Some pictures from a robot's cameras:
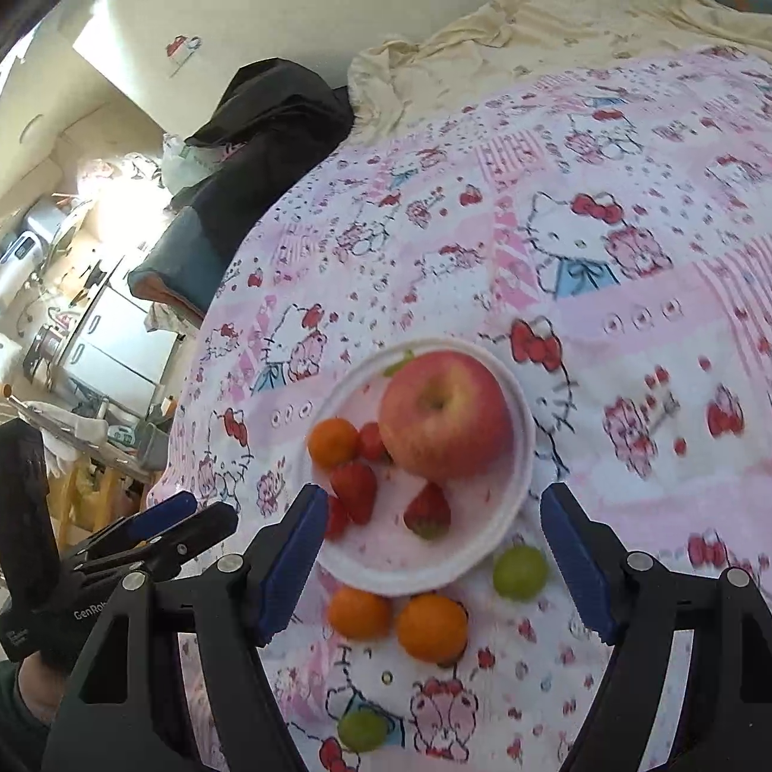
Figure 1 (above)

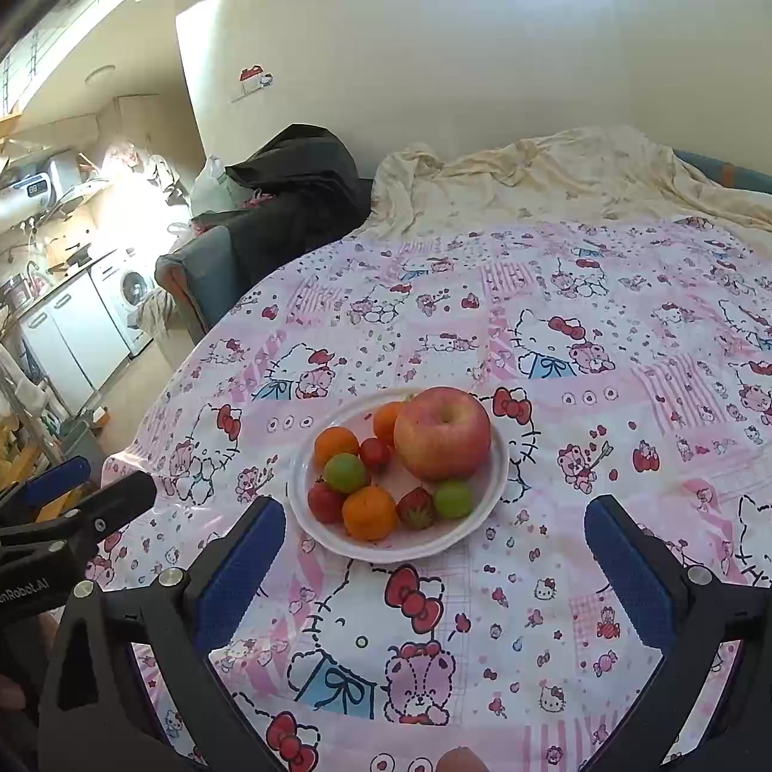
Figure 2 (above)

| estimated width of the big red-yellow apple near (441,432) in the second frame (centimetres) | 8.0 |
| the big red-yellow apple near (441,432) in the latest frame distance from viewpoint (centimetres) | 28.2 |
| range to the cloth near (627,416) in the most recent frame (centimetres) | 30.9 |
